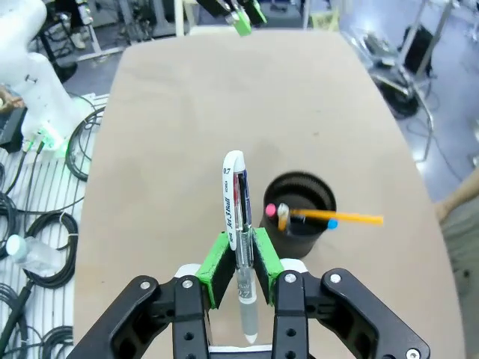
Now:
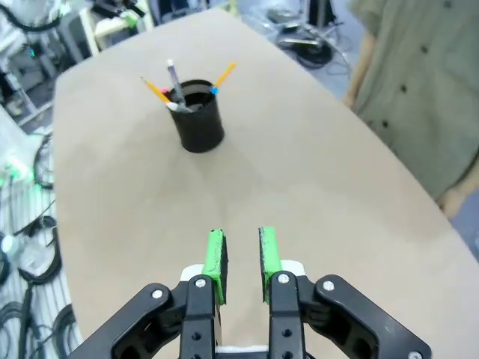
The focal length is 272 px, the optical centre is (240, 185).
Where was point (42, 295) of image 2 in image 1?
[40, 297]
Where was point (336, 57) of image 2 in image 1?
[420, 113]
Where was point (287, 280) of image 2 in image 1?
on the gripper
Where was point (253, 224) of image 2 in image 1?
out of view
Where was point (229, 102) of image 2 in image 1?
hidden
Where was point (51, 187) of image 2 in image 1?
[82, 178]
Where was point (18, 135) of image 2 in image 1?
[62, 98]
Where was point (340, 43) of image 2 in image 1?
[427, 99]
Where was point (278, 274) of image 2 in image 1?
on the gripper
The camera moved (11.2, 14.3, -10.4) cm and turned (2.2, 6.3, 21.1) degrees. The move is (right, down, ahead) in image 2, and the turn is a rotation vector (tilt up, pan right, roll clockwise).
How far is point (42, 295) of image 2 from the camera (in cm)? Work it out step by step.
In image 1: (40, 297)
Lens distortion: too large to triangulate
Estimated depth ≈ 48.3 cm
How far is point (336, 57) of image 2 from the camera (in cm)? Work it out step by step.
In image 1: (420, 113)
Lens distortion: too large to triangulate
Estimated depth ≈ 204.3 cm
